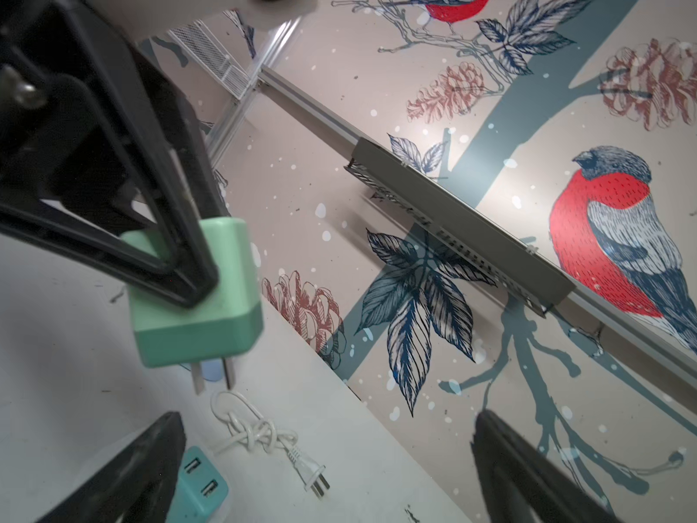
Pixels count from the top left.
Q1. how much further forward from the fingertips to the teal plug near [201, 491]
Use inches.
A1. 1.8 in

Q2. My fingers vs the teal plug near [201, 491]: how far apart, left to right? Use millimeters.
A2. 82 mm left

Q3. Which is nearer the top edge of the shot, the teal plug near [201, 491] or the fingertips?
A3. the fingertips

